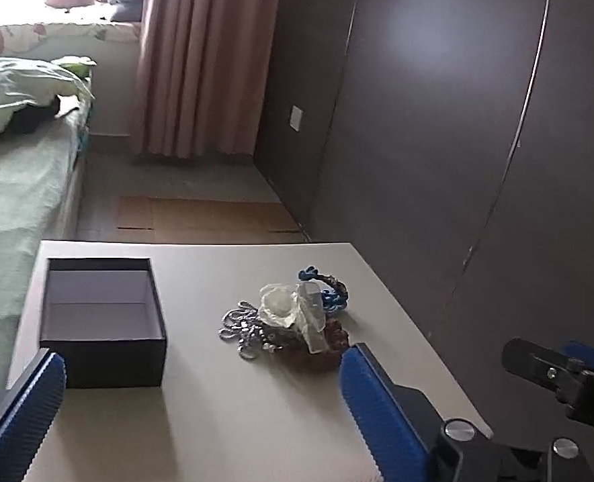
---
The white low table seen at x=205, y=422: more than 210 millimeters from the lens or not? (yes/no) yes
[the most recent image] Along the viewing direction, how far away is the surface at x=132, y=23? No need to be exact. 1566 millimeters
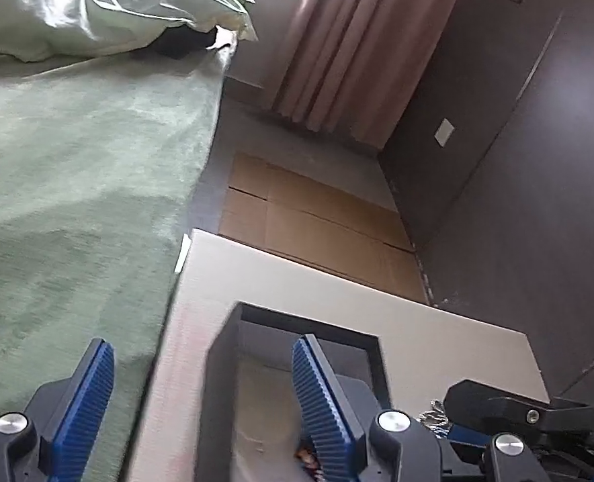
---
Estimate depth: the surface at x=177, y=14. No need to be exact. 645 millimeters
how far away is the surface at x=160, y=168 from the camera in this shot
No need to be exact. 406 millimeters
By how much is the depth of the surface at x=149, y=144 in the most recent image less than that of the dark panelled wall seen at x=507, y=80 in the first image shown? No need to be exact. 285 millimeters
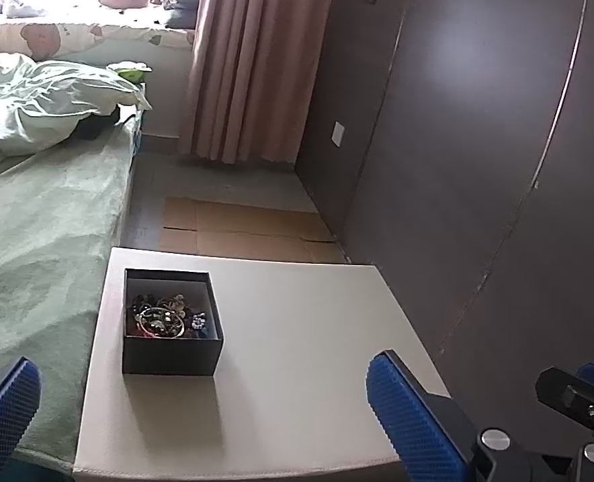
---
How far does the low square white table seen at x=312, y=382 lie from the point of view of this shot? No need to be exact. 471 millimeters
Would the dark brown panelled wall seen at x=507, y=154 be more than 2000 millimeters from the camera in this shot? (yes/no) no
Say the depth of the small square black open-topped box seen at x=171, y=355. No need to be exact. 401 millimeters
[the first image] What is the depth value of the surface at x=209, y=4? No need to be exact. 1522 millimeters
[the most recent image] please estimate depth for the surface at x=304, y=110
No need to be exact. 1975 millimeters
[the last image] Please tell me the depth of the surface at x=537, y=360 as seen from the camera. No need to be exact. 719 millimeters
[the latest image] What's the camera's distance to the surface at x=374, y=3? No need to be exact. 1406 millimeters
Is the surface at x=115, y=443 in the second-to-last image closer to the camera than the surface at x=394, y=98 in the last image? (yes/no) yes
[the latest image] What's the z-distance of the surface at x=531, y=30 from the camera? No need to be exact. 738 millimeters
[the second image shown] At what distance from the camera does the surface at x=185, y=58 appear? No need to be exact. 696 millimeters
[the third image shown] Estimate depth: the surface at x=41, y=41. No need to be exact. 1504 millimeters
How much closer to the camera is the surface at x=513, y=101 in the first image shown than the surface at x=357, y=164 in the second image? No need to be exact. 1093 millimeters
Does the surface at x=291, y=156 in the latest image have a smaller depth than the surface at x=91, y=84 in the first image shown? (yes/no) no
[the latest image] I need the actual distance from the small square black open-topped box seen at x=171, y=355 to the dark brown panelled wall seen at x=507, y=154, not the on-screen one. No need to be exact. 828 millimeters
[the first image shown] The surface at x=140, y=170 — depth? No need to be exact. 1753 millimeters
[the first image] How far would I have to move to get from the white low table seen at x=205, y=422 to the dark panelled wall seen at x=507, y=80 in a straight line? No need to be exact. 801 millimeters
